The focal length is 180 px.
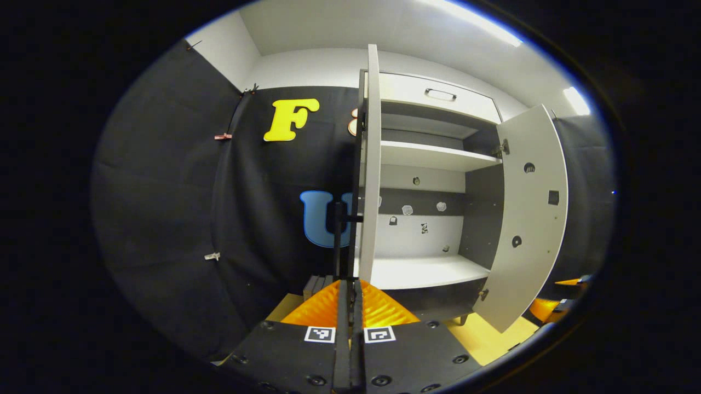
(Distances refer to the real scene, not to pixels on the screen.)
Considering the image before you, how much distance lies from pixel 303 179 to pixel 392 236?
32.6 centimetres

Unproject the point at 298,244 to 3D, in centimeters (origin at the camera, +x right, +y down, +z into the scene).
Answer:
(-16.4, 16.7, 52.9)

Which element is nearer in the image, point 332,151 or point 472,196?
point 472,196

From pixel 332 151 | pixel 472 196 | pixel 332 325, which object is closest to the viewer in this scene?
pixel 332 325

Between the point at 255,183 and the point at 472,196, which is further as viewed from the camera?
the point at 255,183

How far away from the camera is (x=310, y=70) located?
0.583m

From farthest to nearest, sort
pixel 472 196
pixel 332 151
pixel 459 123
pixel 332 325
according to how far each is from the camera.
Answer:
pixel 332 151 → pixel 472 196 → pixel 459 123 → pixel 332 325

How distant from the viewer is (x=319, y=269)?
1.727 ft

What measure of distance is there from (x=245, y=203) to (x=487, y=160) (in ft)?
2.280

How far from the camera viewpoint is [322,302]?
0.085 m

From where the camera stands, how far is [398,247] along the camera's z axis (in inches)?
16.58

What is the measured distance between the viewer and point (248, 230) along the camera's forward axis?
53.7 centimetres

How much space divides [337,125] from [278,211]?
0.374m

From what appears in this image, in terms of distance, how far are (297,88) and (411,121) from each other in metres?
0.508

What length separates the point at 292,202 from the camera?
0.531 meters

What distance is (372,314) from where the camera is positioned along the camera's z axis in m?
0.071

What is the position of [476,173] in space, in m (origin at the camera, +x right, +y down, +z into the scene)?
(0.300, -0.069, 0.332)

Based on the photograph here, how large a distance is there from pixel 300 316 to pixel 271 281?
0.597 m

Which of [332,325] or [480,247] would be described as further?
[480,247]

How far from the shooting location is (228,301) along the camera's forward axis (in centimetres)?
53.4

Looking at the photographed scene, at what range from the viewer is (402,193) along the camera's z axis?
1.377ft

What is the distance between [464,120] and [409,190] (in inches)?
9.17

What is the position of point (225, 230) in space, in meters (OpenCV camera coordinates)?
(-0.473, 0.137, 0.543)
